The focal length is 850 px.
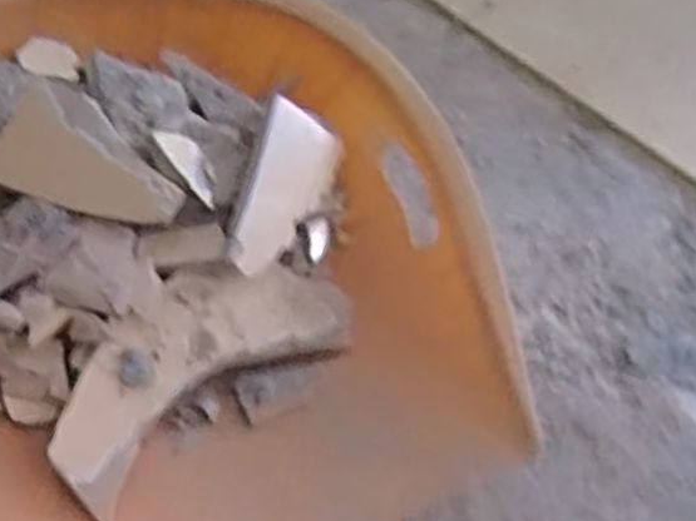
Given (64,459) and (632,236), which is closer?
(64,459)

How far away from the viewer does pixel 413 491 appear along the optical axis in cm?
54.2

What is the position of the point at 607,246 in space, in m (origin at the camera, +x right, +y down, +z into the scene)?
(0.209, -0.013, 0.711)

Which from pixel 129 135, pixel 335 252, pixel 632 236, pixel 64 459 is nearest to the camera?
pixel 64 459

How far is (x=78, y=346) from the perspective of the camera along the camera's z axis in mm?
523

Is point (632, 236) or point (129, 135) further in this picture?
point (632, 236)

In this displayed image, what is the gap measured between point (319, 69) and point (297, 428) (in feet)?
0.865

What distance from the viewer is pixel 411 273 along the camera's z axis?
612 millimetres

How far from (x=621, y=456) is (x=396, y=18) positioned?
0.505 m

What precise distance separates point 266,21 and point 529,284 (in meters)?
0.285

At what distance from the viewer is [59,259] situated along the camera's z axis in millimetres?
511

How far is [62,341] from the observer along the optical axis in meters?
0.522

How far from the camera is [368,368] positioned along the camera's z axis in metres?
0.588

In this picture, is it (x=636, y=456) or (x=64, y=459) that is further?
(x=636, y=456)

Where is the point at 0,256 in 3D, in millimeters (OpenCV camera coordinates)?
(-210, -2, 503)

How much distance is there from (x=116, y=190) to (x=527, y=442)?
30.3 cm

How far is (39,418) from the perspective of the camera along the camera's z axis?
0.506 meters

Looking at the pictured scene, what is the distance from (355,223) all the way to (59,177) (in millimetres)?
221

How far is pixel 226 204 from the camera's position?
56.0 centimetres

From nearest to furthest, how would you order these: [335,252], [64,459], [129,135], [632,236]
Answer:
1. [64,459]
2. [129,135]
3. [335,252]
4. [632,236]

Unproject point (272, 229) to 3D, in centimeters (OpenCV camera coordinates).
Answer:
(-5.1, -2.1, 56.3)

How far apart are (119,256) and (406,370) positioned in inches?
8.10

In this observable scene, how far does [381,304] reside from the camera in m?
0.610
